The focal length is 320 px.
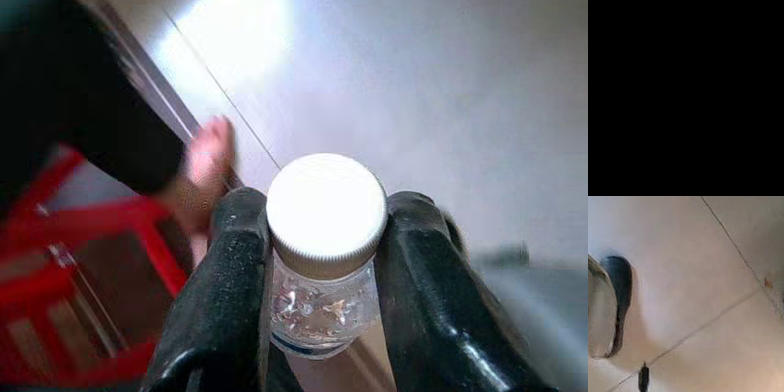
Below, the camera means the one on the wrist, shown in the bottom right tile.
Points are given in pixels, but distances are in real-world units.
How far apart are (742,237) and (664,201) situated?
16.8cm

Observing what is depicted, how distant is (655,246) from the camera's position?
61.4 centimetres

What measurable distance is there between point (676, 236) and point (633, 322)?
0.19 m

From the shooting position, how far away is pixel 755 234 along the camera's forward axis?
63.0cm

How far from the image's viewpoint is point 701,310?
0.65m

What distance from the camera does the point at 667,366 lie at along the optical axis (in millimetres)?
653

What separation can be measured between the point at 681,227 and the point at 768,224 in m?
0.17

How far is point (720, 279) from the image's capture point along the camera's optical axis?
64.0 centimetres

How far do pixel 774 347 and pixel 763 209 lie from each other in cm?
27.7

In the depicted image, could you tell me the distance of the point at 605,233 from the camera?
60.1 cm

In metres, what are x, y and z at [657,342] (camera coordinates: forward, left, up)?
(0.658, 0.058, -0.098)

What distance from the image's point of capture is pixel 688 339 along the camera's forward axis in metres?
0.65

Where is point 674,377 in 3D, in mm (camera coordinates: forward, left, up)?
(660, 24, -168)

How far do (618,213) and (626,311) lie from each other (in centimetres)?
19.1

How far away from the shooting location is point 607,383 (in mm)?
673

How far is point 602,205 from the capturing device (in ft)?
1.93

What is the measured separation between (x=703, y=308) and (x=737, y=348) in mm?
106

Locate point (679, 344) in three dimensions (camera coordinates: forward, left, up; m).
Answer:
(0.654, 0.014, -0.101)
